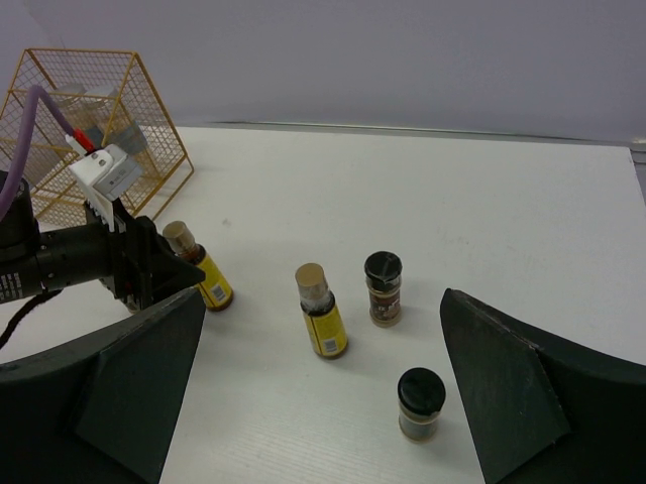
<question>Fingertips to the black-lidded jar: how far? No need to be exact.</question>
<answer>It's 0.23 metres.</answer>
